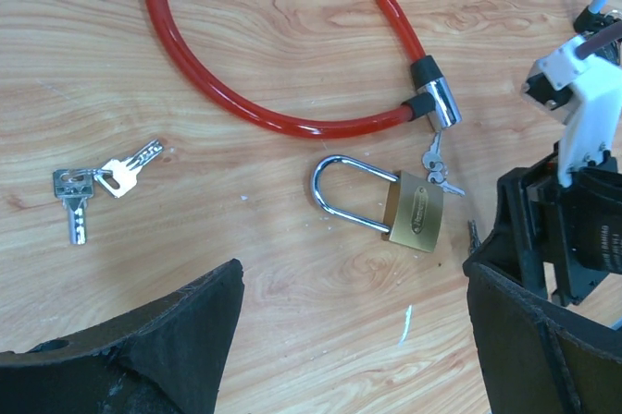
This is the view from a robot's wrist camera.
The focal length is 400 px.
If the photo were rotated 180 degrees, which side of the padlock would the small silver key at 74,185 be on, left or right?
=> Right
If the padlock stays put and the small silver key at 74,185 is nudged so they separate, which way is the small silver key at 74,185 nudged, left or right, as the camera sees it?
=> Left
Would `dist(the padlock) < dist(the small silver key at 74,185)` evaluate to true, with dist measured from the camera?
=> No
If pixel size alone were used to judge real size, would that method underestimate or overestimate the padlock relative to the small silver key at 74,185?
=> Underestimate
